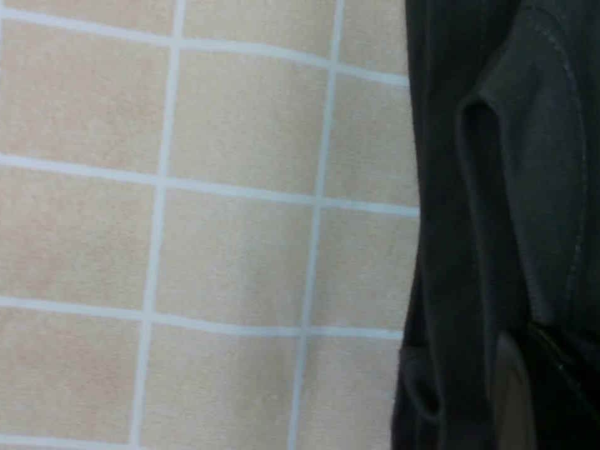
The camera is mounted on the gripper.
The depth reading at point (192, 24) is 163 mm.
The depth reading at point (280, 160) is 165 mm.
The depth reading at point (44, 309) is 164 mm.
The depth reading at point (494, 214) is 158 mm.
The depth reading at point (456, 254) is 165 mm.
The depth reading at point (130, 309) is 166 mm.
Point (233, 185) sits 164 mm from the camera.
